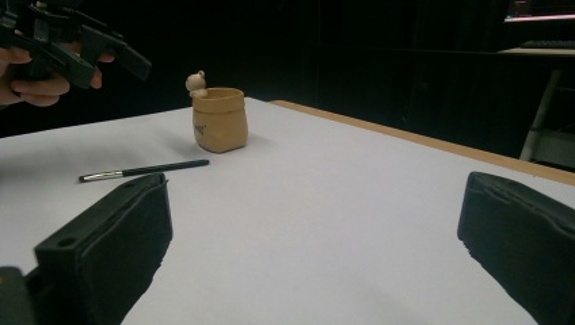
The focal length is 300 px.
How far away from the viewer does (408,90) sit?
58.86 inches

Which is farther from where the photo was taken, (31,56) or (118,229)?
(31,56)

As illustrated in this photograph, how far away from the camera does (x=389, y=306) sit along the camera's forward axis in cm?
17.9

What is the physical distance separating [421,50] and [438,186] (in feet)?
3.406

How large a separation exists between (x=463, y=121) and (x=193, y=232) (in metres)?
1.932

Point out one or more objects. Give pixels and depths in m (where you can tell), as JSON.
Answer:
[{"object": "brush", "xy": [145, 168]}, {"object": "cup", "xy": [221, 122], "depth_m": 0.394}]

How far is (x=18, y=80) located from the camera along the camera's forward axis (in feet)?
1.041

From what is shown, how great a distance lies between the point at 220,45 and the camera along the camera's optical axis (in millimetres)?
1124

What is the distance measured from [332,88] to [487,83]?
87.2 centimetres

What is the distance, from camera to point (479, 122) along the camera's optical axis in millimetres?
1718

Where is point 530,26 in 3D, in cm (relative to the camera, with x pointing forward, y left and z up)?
(145.6, -121.7, 68.4)

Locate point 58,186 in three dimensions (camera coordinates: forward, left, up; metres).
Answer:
(0.323, 0.252, -0.025)

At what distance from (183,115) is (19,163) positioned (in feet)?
0.903

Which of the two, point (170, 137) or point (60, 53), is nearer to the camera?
point (60, 53)

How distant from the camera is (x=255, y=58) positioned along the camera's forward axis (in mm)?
1283

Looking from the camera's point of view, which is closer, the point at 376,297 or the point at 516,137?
the point at 376,297

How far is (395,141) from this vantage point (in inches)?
17.50

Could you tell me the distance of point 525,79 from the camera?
1.520 meters
